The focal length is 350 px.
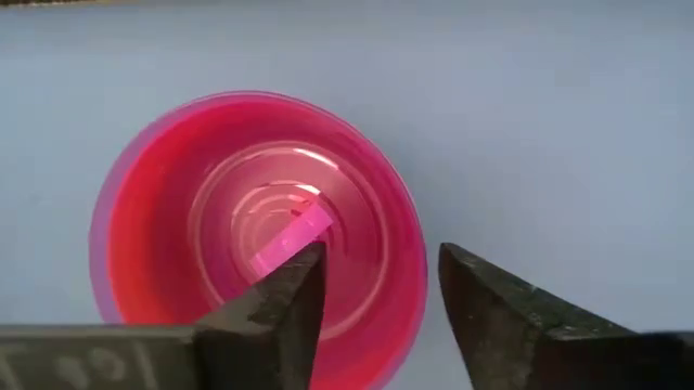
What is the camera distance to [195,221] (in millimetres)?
132

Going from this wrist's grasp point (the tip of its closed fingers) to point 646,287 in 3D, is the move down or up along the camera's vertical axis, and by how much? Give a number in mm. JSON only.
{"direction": "down", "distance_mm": 23}

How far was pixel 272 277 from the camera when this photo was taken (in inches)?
3.14

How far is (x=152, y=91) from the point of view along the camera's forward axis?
18.7 centimetres

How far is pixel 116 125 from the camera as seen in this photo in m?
0.19

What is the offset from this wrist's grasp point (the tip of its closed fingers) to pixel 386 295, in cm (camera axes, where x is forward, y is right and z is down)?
(2.1, 0.2, 1.7)

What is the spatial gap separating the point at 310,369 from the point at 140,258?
3.04 inches

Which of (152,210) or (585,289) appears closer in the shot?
(152,210)

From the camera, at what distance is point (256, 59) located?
17.8 centimetres

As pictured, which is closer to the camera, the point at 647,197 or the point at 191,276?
the point at 191,276

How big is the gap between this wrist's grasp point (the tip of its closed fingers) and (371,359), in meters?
0.04

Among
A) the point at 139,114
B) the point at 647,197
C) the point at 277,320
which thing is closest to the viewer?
the point at 277,320

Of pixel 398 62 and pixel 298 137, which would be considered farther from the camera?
pixel 398 62

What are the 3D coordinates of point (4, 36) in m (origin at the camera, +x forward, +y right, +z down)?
(0.195, -0.193, -0.090)

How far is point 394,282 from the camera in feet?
0.42

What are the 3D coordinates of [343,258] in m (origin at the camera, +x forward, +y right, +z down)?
(0.134, -0.003, 0.023)

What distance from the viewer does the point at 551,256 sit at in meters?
0.17

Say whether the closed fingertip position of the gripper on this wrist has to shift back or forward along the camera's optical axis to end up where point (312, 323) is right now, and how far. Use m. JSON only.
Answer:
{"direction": "back", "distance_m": 0.023}

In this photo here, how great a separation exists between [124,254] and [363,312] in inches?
3.45

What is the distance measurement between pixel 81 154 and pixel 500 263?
0.759ft

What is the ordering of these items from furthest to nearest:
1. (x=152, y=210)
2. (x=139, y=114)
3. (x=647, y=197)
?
(x=139, y=114)
(x=647, y=197)
(x=152, y=210)

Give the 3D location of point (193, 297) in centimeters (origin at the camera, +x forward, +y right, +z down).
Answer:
(13.1, -5.9, 3.7)

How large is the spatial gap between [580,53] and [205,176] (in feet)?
0.56

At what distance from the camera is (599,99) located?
159 millimetres

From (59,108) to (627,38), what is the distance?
0.951 ft

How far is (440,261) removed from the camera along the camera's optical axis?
0.10 meters

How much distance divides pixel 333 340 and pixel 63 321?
0.18 m
